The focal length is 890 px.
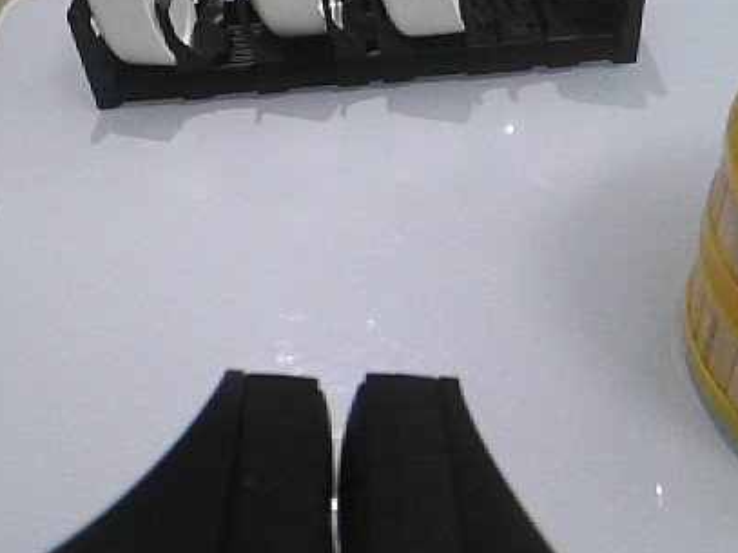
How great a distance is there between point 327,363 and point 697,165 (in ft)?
0.883

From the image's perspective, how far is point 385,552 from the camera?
0.276 ft

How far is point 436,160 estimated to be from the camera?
1.932 feet

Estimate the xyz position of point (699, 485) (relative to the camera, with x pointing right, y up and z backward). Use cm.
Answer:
(14.7, -9.3, -41.0)

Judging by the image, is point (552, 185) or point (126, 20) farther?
point (126, 20)

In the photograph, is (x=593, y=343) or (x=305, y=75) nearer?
(x=593, y=343)

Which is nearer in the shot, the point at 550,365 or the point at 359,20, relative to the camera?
the point at 550,365

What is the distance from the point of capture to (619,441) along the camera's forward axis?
42.9cm

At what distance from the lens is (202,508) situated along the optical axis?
0.085 meters

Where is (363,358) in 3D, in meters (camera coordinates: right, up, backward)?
(-0.003, -0.043, -0.476)

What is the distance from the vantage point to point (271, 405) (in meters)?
0.108

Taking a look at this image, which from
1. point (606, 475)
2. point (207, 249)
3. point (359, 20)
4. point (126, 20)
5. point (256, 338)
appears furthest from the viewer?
point (359, 20)

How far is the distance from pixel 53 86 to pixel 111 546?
0.680 meters

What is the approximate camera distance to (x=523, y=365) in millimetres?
464

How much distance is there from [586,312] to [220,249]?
0.220m

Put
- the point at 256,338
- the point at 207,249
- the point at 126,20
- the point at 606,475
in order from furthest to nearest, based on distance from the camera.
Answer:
the point at 126,20
the point at 207,249
the point at 256,338
the point at 606,475

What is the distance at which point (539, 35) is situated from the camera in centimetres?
64.5

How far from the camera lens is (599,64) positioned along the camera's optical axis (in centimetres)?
64.8

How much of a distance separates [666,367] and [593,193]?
13.7cm

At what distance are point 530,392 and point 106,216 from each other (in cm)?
29.8

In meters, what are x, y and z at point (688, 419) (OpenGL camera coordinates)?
(0.152, -0.068, -0.434)

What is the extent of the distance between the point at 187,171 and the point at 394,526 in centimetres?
54.1

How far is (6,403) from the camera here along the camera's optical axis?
0.475 m
